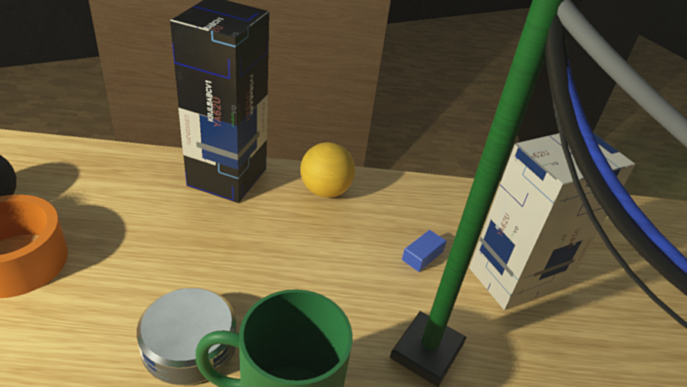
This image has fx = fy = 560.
sensor-to-box near 222,94 distance: 22.6 in
estimated 3D distance, the block near 423,250 to the box near 222,94: 10.7 in
the block near 423,250 z distance from camera: 24.0 in
